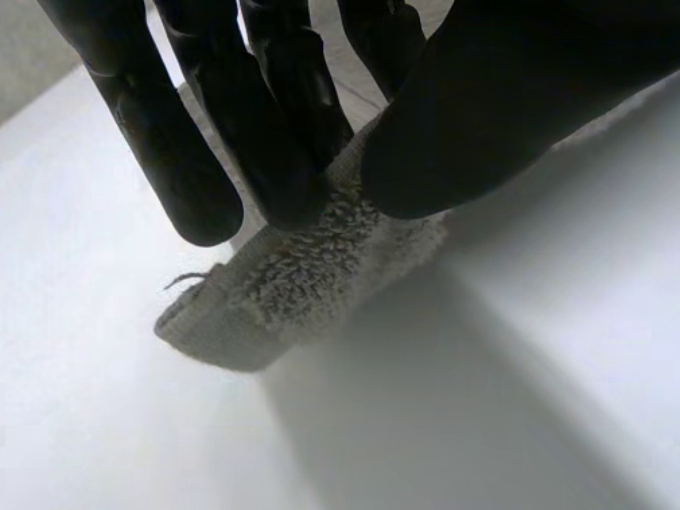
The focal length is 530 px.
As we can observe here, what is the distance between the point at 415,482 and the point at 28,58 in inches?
27.75

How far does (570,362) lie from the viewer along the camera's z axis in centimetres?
17.8

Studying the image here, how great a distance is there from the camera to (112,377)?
27.0 centimetres

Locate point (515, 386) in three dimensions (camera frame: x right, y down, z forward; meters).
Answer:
(0.060, 0.045, 0.180)

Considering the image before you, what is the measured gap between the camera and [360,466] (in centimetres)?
18.6

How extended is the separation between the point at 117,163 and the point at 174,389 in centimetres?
24.1

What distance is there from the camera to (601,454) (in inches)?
6.34

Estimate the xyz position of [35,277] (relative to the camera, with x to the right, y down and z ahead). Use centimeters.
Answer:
(-21.3, 1.6, 37.3)

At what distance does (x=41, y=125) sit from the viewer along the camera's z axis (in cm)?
58.8

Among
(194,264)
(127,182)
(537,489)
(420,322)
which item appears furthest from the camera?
(127,182)

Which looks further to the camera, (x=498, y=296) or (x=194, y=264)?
(x=194, y=264)

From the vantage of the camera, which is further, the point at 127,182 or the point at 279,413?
the point at 127,182

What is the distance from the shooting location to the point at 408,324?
0.207 m

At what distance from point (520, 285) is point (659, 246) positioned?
5.0 centimetres

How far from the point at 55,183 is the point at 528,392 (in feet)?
1.414

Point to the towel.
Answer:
(303, 279)

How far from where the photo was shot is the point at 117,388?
0.862 ft

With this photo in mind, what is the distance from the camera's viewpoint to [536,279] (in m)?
0.199
